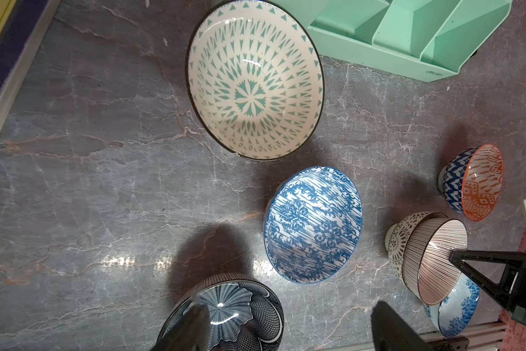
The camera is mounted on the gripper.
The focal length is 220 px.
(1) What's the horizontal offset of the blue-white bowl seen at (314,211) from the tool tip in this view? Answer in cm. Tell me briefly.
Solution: Estimate: 3.2 cm to the right.
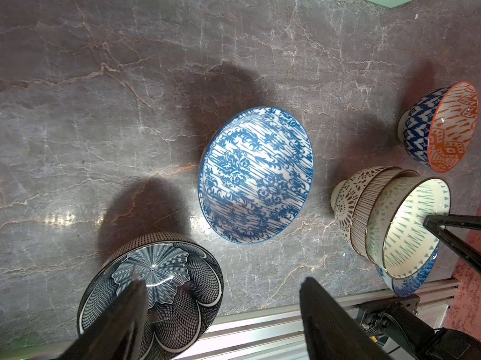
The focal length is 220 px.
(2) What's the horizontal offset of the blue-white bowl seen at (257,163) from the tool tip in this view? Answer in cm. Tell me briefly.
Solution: Estimate: 3.9 cm to the right.
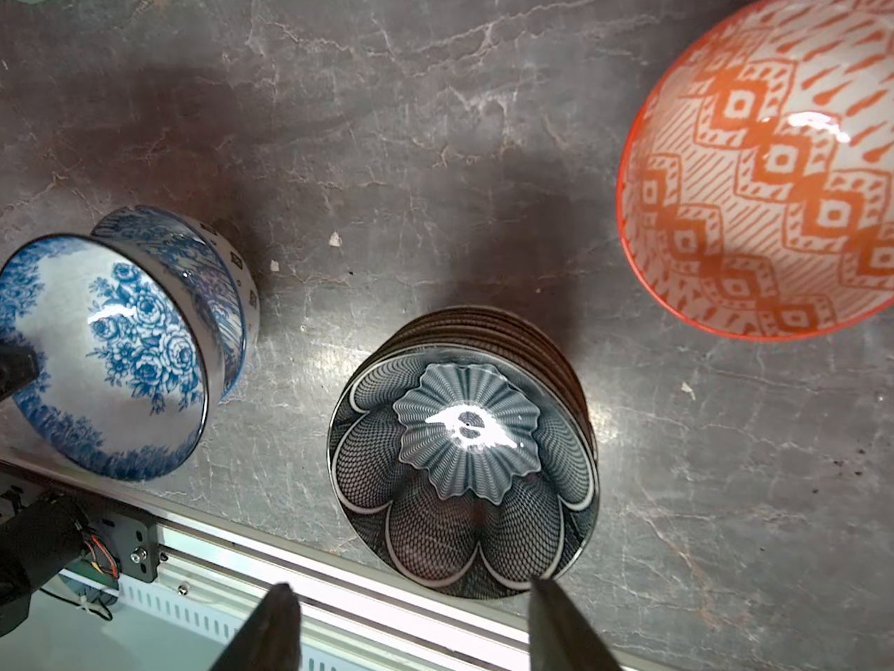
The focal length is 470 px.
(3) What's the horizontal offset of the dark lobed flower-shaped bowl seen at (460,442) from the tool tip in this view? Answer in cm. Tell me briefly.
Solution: Estimate: 2.5 cm to the right.
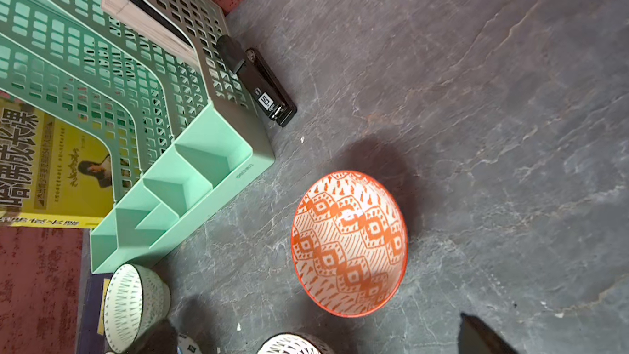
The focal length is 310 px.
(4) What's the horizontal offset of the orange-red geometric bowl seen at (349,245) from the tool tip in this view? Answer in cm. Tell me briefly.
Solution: Estimate: 3.7 cm to the right.
